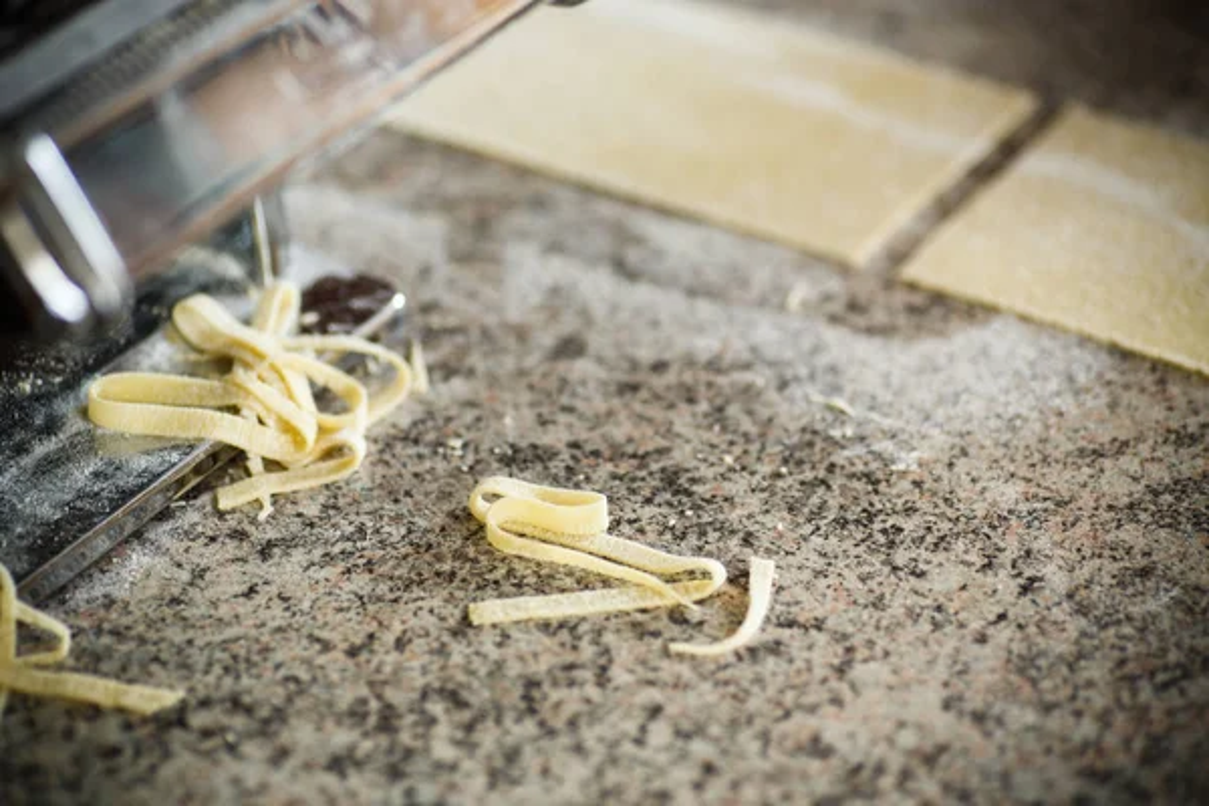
Q1. How wide is the pile of pasta noodle located at x=258, y=395, for grasping purposes, in mm?
A1. ~70 millimetres

